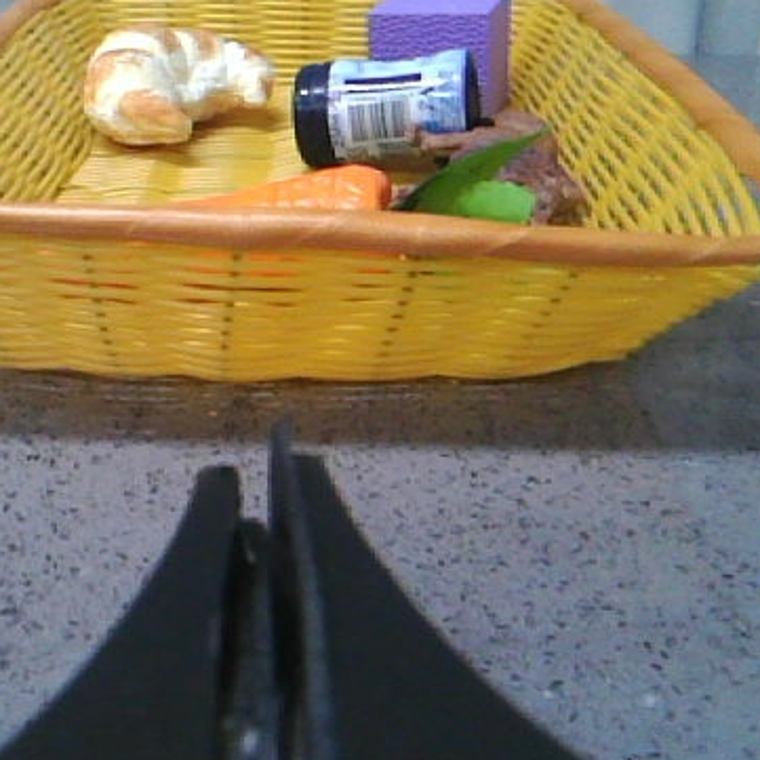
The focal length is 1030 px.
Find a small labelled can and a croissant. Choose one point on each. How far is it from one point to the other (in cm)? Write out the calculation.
Small labelled can: pixel (361, 112), depth ≈ 45.3 cm
Croissant: pixel (158, 81), depth ≈ 49.0 cm
Offset in the image plane ≈ 9.4 cm
Depth offset = 49.0 - 45.3 = 3.7 cm
Total distance = √(offset in the image plane² + depth offset²) = √(9.4² + 3.7²) = 10.1 cm
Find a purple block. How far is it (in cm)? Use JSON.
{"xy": [422, 20], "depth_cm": 49.5}
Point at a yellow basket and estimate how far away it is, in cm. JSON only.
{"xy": [9, 238], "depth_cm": 26.0}
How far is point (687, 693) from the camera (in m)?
0.21
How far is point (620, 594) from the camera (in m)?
0.24
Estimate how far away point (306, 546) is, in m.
0.09
